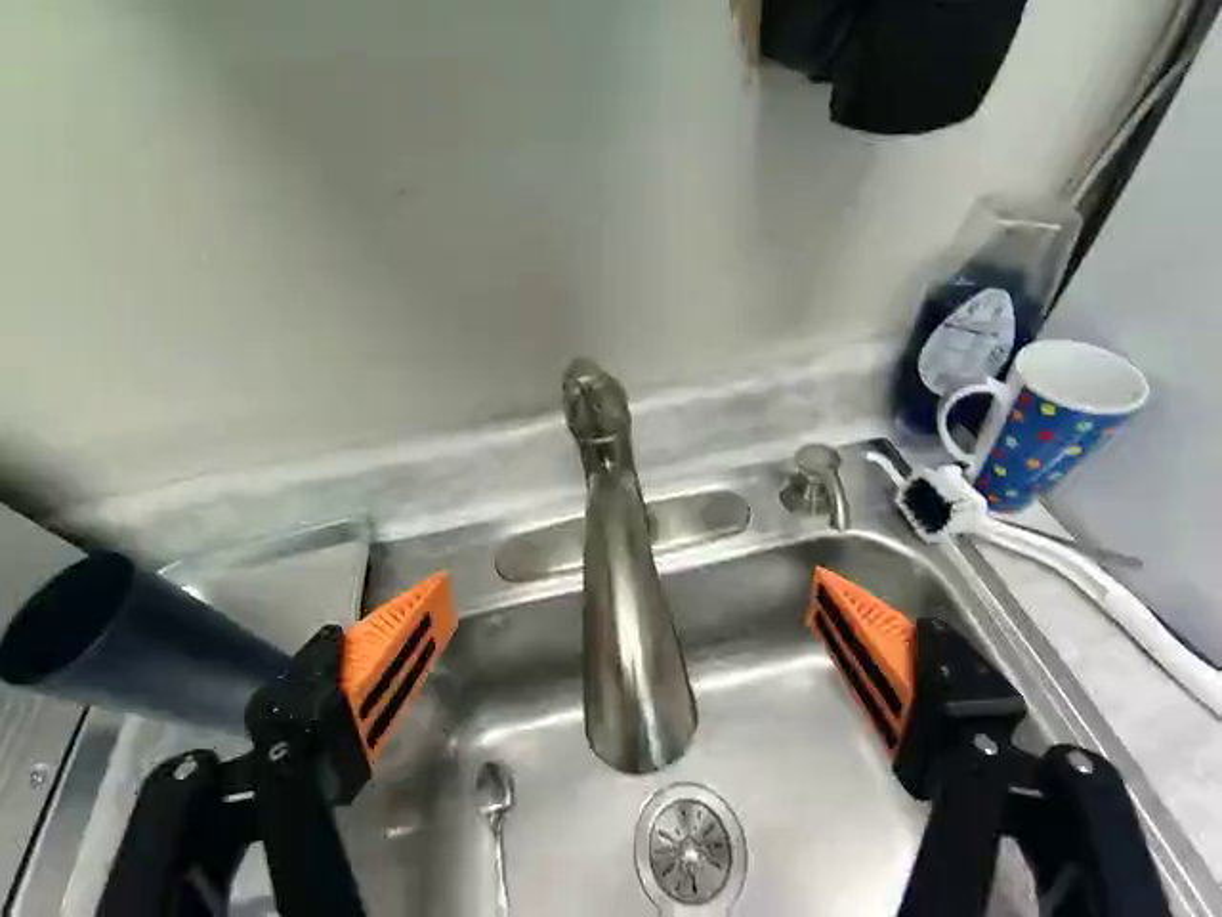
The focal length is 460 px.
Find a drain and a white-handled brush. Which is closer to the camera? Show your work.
Drain: at (690, 835), depth ≈ 47.7 cm
White-handled brush: at (944, 507), depth ≈ 40.7 cm
Depths: 40.7 < 47.7
Closer to the camera: white-handled brush
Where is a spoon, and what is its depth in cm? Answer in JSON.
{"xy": [493, 784], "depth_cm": 50.7}
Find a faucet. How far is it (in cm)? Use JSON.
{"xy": [634, 669], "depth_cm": 19.3}
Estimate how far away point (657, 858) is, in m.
0.468
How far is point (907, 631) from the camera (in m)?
0.137
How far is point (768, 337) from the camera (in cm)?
45.4
